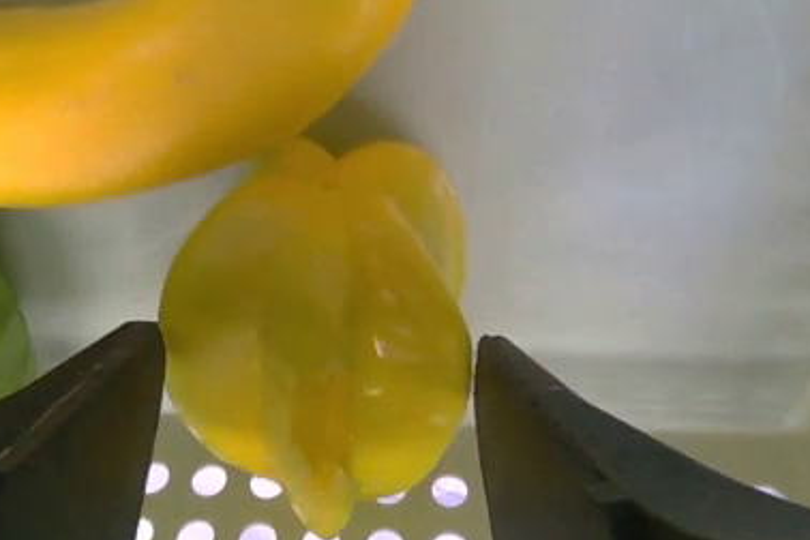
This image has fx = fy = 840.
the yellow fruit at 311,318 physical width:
6.3 centimetres
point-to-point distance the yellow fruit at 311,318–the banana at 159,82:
4.2 centimetres
